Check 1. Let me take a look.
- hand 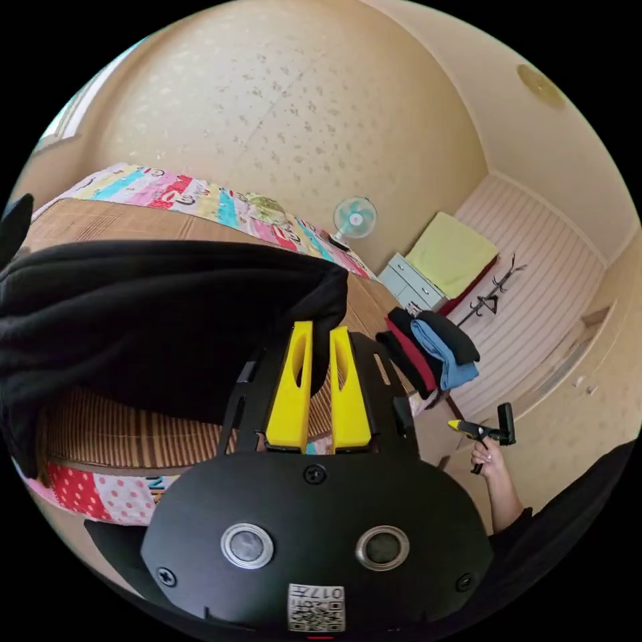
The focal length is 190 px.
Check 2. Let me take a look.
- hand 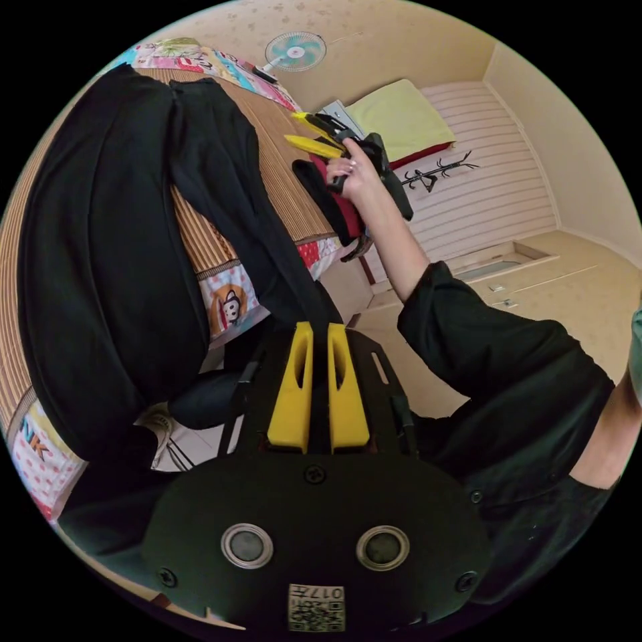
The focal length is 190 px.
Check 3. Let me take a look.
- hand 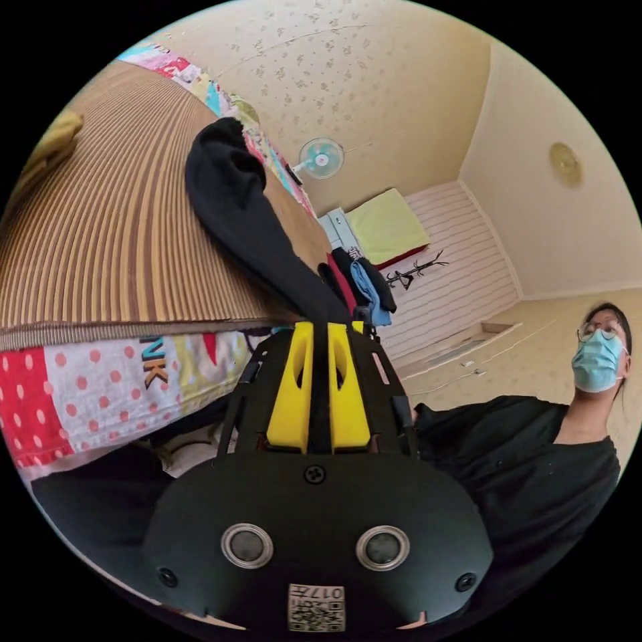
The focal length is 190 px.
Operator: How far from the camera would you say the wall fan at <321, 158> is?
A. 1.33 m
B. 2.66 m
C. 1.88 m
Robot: A
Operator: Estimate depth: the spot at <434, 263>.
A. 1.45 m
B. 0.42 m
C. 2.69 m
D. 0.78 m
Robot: C
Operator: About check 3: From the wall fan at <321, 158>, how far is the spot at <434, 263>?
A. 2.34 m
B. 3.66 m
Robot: A
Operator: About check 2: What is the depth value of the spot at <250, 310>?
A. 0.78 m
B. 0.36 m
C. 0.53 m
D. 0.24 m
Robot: B
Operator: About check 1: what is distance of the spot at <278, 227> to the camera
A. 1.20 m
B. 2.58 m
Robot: A
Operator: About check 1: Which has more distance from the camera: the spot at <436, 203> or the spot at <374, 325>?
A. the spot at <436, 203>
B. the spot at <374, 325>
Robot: A
